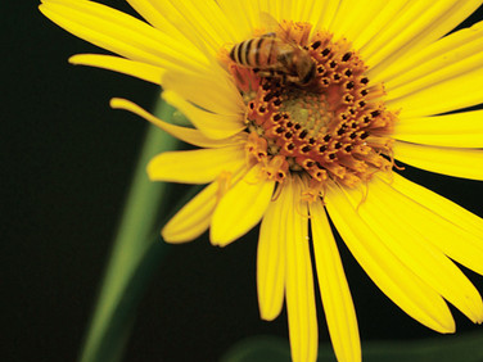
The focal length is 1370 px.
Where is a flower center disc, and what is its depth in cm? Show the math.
Position in the image: (314, 112)
Endpoints: (252, 41), (369, 179)
Apparent span = sqrt((369 - 252)^2 + (179 - 41)^2) = 181 px
True span ≈ 2.6 cm
Depth = focal length * true span / apparent span = 1370 * 2.6 / 181 = 19.7 cm
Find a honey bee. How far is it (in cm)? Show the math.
Position in the image: (275, 59)
Endpoints: (233, 46), (315, 71)
Apparent span = sqrt((315 - 233)^2 + (71 - 46)^2) = 86 px
True span ≈ 1.2 cm
Depth = focal length * true span / apparent span = 1370 * 1.2 / 86 = 19.1 cm
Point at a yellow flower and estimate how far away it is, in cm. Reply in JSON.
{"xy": [326, 84], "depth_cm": 20.3}
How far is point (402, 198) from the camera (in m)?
0.194
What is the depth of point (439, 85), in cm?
20.1
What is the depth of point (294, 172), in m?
0.194
